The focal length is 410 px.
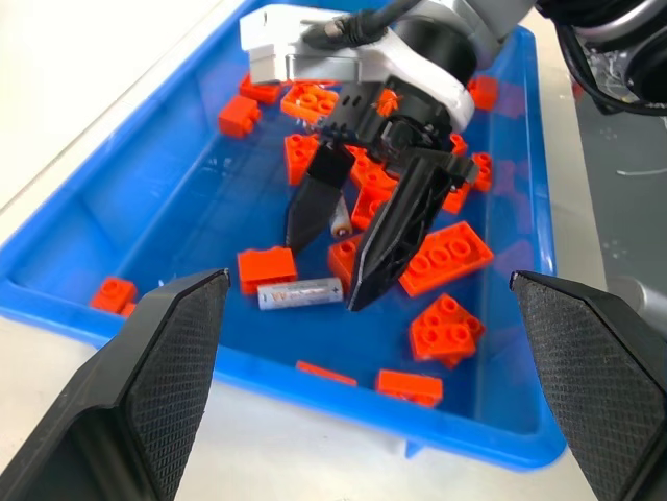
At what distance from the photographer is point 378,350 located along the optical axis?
217 millimetres

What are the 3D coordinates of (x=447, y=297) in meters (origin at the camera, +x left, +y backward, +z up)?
(-0.061, -0.220, -0.025)

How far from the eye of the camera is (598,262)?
0.271 metres

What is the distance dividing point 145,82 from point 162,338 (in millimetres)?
345

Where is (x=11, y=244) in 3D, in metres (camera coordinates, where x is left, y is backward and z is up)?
(0.135, -0.171, 0.003)

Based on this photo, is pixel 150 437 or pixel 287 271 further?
pixel 287 271

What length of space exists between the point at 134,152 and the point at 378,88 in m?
0.135

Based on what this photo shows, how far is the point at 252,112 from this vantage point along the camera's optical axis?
30.6cm

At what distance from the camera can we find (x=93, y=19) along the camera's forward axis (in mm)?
400

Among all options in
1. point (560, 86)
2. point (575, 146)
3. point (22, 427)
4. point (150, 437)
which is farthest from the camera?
point (560, 86)

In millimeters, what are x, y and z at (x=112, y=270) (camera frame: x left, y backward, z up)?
(122, -225, -10)

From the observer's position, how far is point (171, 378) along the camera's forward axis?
0.225ft

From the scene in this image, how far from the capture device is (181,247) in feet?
0.806

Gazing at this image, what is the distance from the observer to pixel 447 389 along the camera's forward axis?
0.676ft

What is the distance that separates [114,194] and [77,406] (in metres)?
0.185

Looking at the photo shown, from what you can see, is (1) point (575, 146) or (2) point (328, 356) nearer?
(2) point (328, 356)

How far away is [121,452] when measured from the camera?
5.8cm

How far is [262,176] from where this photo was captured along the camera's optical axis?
0.936 feet

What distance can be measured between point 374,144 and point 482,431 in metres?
0.129

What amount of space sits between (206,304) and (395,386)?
13.1 centimetres

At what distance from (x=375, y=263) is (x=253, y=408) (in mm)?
94

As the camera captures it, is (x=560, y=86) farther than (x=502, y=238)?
Yes

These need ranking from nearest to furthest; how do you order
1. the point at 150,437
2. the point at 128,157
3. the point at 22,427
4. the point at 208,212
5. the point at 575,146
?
the point at 150,437, the point at 22,427, the point at 128,157, the point at 208,212, the point at 575,146
